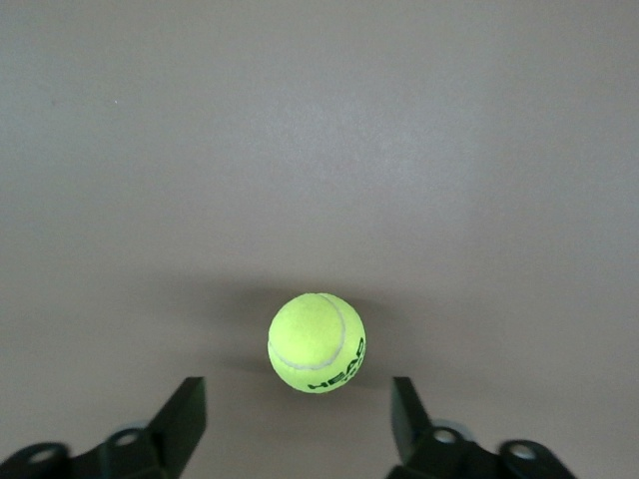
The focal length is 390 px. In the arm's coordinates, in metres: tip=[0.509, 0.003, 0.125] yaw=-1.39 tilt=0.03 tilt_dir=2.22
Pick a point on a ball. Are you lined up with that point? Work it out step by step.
Ball: at (317, 342)
Going straight down, the gripper lands at: (309, 329)
Offset right in the image: about 0.005 m
Offset up in the image: about -0.008 m
Image right, in the arm's axes = (cos(yaw), sin(yaw)) = (cos(-1.39), sin(-1.39)) = (0.180, -0.984)
Image up, in the arm's axes = (-sin(yaw), cos(yaw)) = (0.984, 0.180)
Move = offset right * image right + offset up * image up = 0.005 * (0.180, -0.984) + (-0.008) * (0.984, 0.180) = (-0.007, -0.006) m
Target = tip + move = (0.509, 0.003) + (-0.007, -0.006) = (0.502, -0.003) m
Length of the move = sqrt((-0.007)^2 + (-0.006)^2) = 0.009 m
Lined up (within 0.02 m)? 0.009 < 0.02, so yes
